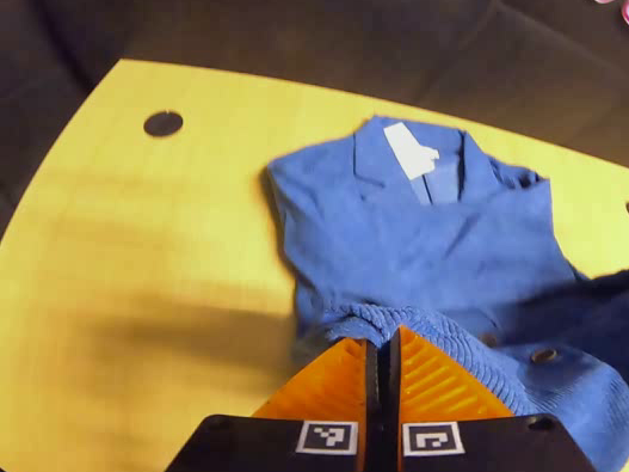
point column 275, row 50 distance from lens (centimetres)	51.1
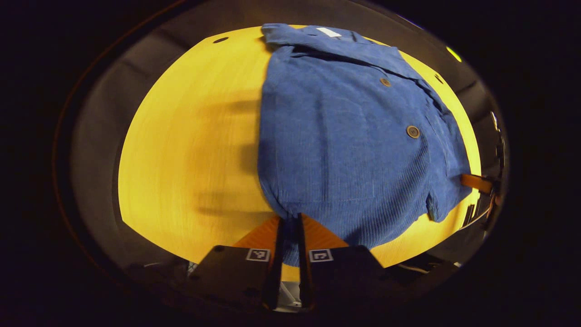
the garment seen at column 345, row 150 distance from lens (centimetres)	15.8
